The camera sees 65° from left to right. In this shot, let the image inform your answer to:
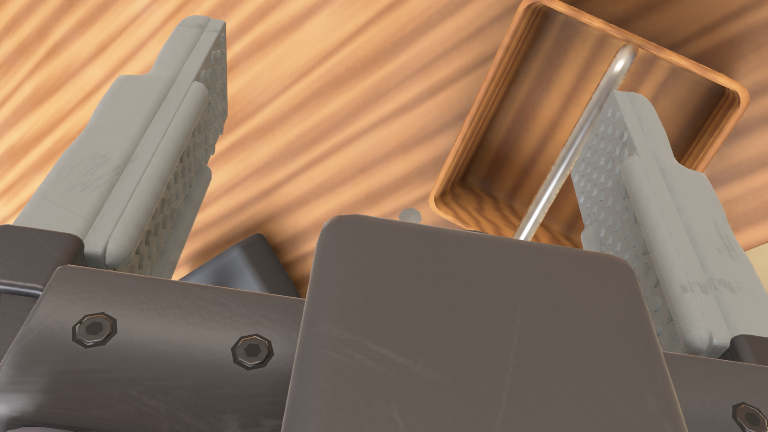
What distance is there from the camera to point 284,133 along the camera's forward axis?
0.353 meters

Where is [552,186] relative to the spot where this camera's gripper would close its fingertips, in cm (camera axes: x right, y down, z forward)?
(4.7, 2.0, 3.8)

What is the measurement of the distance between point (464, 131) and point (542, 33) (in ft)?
0.225

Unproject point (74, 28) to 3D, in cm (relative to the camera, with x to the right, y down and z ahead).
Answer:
(-20.3, -12.3, 39.4)

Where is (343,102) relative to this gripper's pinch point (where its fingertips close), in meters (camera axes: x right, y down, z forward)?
(-0.030, -0.034, 0.177)

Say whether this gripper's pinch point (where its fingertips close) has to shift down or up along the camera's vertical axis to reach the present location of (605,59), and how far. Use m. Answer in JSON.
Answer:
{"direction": "up", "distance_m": 0.042}

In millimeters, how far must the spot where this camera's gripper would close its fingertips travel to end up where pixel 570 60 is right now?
153

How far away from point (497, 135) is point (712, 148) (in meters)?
0.104

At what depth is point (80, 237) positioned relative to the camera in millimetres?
88

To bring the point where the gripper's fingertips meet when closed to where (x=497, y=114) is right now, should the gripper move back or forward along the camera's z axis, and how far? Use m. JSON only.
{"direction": "forward", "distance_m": 0.142}

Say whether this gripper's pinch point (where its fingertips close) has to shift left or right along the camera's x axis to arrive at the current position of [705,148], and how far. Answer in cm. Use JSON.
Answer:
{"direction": "right", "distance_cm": 11.4}

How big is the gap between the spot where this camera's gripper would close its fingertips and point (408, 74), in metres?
0.165

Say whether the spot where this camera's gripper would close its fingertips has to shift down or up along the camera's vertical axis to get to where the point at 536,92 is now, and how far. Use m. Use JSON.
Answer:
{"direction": "up", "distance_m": 0.030}

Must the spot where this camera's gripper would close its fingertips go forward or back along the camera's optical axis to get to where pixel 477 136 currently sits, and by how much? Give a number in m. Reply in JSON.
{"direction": "forward", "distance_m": 0.130}

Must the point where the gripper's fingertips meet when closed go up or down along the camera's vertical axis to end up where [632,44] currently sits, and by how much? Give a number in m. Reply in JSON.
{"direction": "up", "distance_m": 0.023}

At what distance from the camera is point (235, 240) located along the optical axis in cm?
38.9

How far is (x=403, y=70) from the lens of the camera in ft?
1.031

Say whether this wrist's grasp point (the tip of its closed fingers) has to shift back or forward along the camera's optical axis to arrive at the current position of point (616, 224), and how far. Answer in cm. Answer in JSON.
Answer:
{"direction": "back", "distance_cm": 2.2}

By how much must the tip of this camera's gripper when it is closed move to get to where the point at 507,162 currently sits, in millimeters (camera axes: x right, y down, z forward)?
(55, 2, 148)
